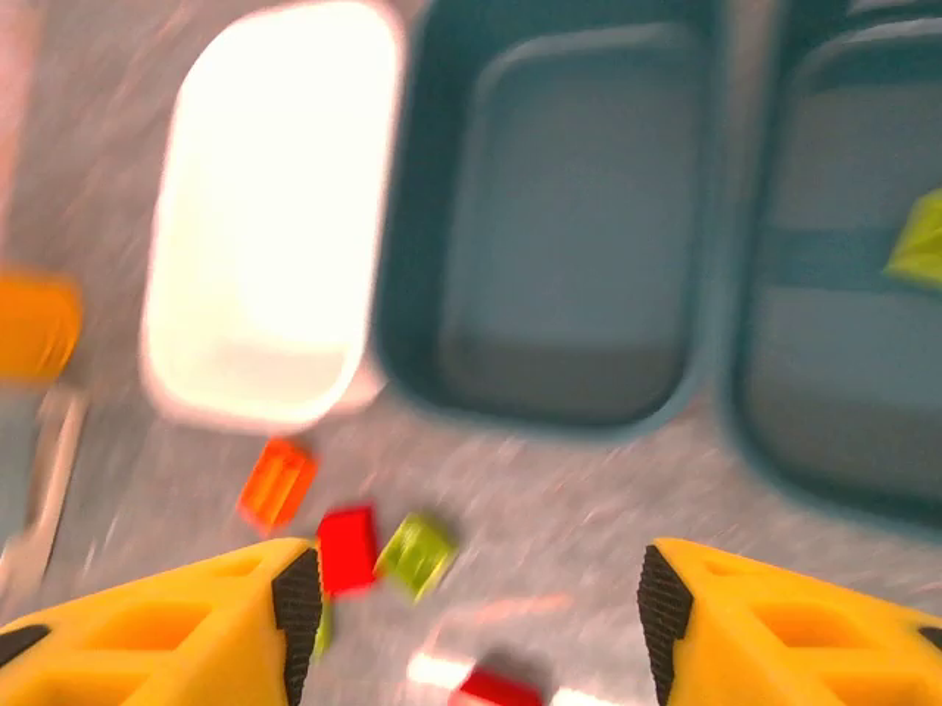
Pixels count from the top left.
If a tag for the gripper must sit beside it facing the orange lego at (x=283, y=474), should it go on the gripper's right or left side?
left
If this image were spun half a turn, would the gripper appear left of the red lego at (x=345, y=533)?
yes
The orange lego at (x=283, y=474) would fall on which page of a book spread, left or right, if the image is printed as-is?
left
